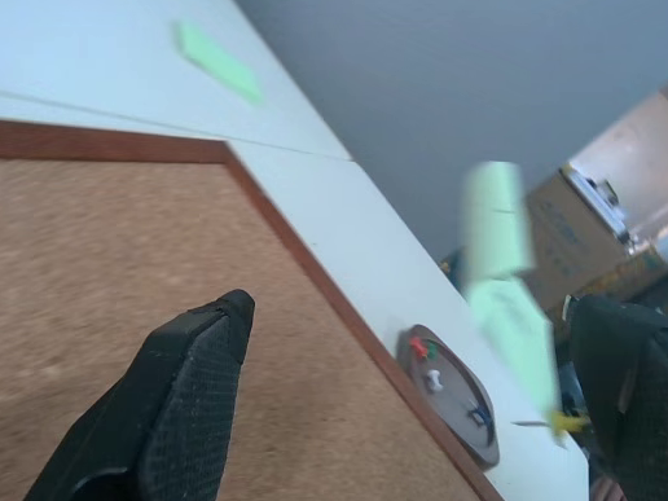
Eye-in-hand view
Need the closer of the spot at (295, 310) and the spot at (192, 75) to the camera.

The spot at (295, 310)

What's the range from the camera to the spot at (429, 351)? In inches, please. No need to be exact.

14in

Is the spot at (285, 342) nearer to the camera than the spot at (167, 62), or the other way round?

The spot at (285, 342)

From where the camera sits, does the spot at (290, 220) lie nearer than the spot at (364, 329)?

No

